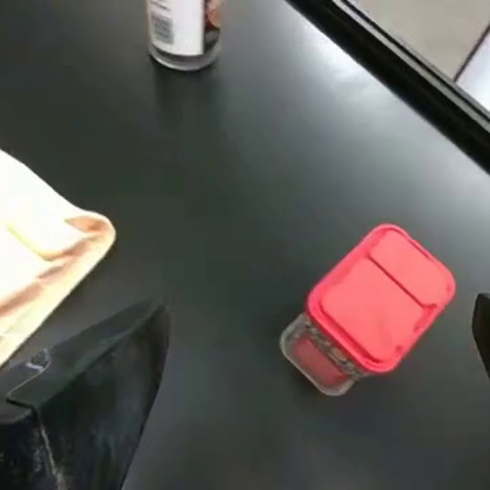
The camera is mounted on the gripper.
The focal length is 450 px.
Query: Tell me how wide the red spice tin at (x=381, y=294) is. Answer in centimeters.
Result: Approximately 4.8 cm.
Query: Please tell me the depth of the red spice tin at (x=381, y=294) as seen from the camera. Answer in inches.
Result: Approximately 7.9 in.
